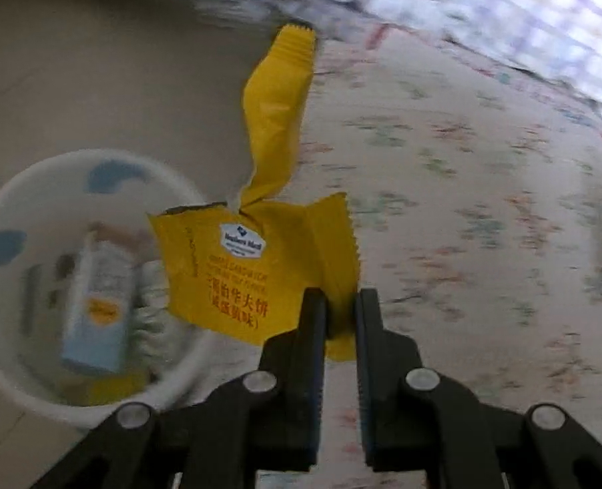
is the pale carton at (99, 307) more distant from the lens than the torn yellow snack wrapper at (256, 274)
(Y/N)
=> Y
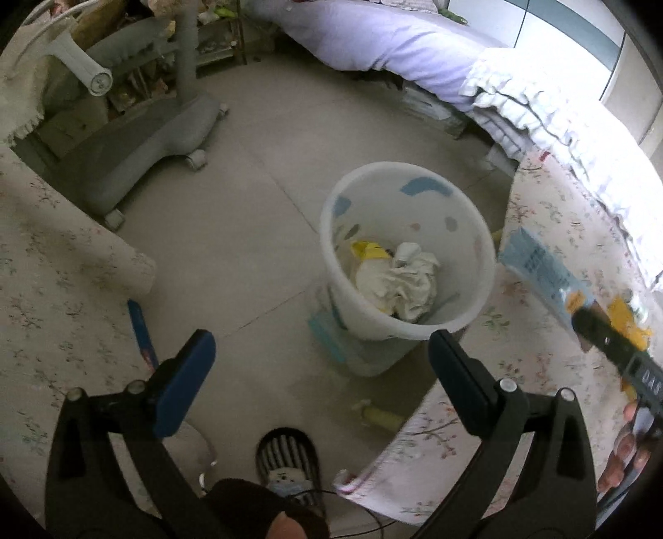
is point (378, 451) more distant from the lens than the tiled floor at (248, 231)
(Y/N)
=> N
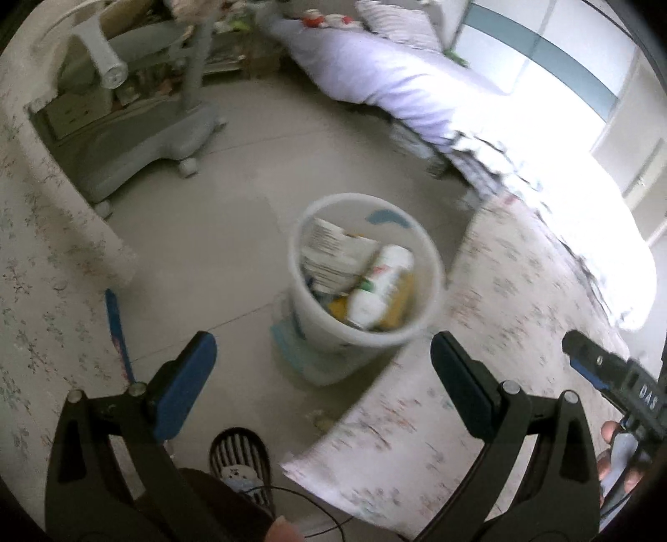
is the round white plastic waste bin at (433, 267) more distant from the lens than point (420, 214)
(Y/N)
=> N
